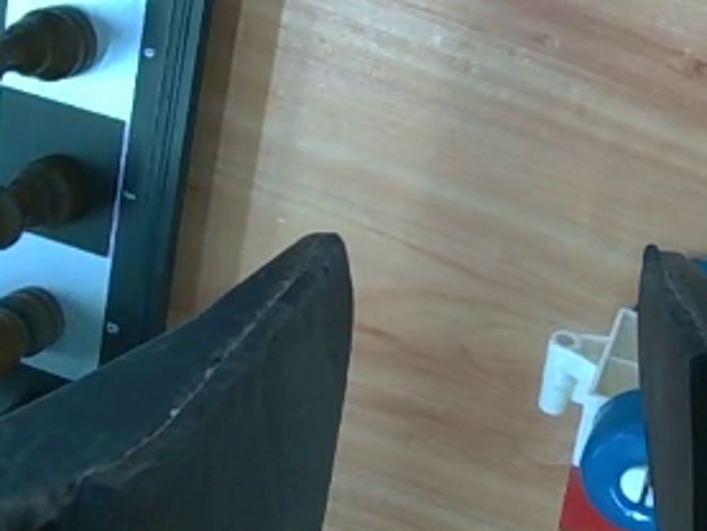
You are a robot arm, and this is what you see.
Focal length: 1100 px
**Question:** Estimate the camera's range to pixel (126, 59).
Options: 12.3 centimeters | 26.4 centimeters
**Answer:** 26.4 centimeters

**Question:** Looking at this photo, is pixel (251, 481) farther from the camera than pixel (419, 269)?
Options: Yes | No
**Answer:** No

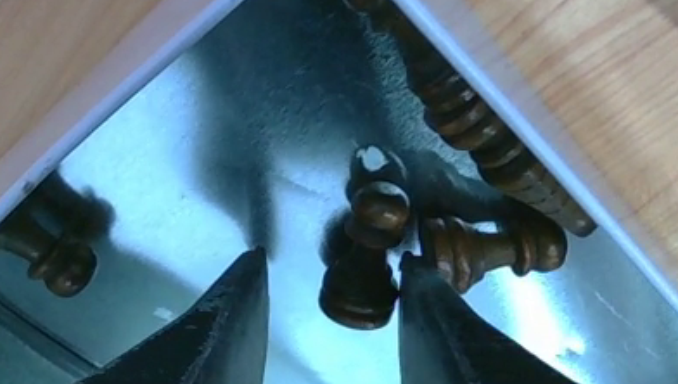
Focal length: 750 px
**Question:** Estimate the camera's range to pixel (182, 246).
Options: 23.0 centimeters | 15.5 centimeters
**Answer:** 15.5 centimeters

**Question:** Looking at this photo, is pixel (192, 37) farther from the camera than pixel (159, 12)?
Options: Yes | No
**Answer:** No

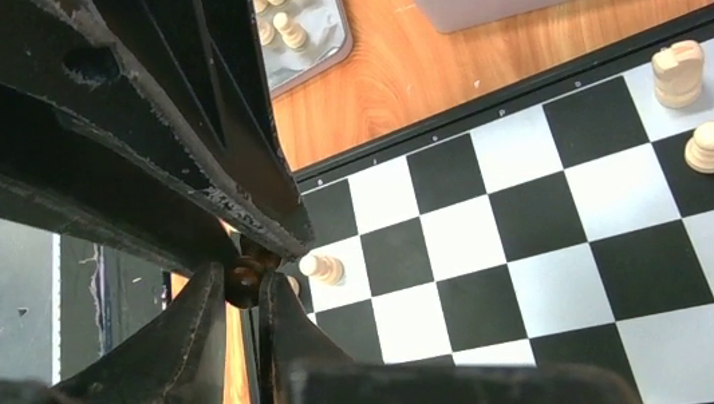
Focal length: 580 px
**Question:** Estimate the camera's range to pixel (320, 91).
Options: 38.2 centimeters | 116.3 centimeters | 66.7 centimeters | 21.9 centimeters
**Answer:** 38.2 centimeters

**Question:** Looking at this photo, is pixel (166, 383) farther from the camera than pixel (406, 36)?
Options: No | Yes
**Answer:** No

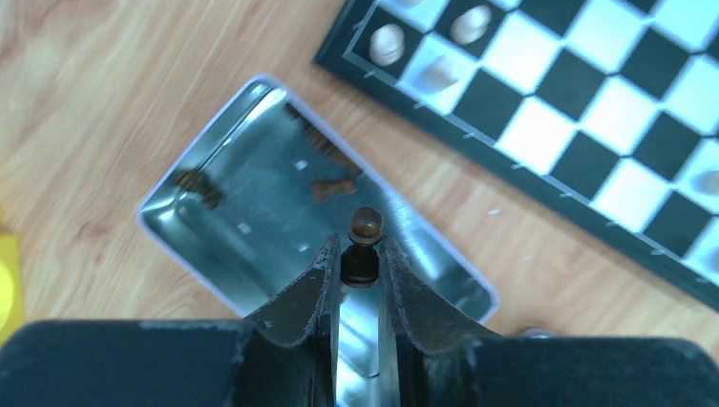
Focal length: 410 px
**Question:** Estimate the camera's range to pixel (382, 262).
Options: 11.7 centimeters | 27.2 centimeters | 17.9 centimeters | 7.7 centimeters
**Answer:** 11.7 centimeters

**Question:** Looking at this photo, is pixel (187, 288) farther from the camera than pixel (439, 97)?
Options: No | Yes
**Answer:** Yes

